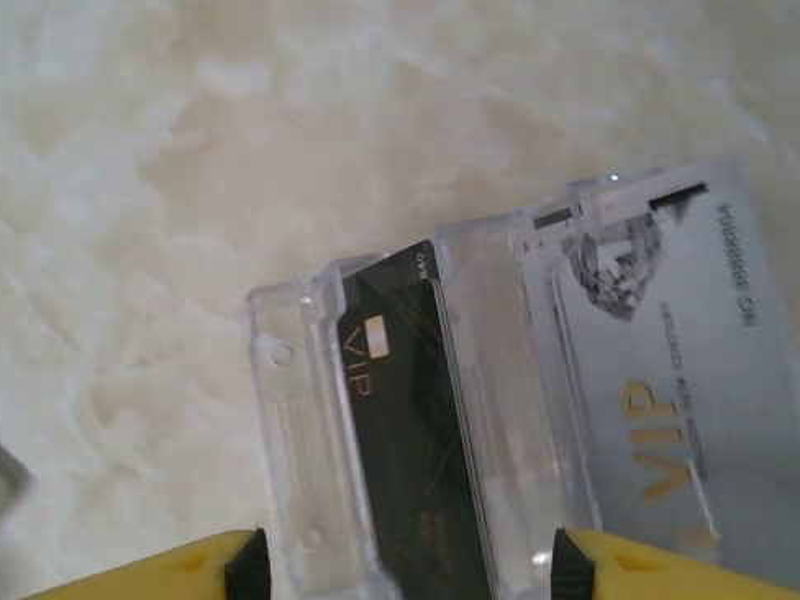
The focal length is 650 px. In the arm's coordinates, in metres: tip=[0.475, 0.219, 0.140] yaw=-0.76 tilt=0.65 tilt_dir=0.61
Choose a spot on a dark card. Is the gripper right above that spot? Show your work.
Dark card: at (428, 520)
Where the gripper would land: (361, 503)
Offset right in the image ≈ 0.015 m
Offset up in the image ≈ -0.002 m
Image right, in the arm's axes = (cos(yaw), sin(yaw)) = (cos(-0.76), sin(-0.76)) = (0.725, -0.689)
Image up, in the arm's axes = (-sin(yaw), cos(yaw)) = (0.689, 0.725)
Move = offset right × image right + offset up × image up = 0.015 × (0.725, -0.689) + (-0.002) × (0.689, 0.725) = (0.009, -0.012) m
Target = tip + move = (0.475, 0.219) + (0.009, -0.012) = (0.484, 0.207) m
Length of the move = √(0.009² + (-0.012)²) = 0.015 m
Lined up (within 0.02 m)? 0.015 < 0.02, so yes
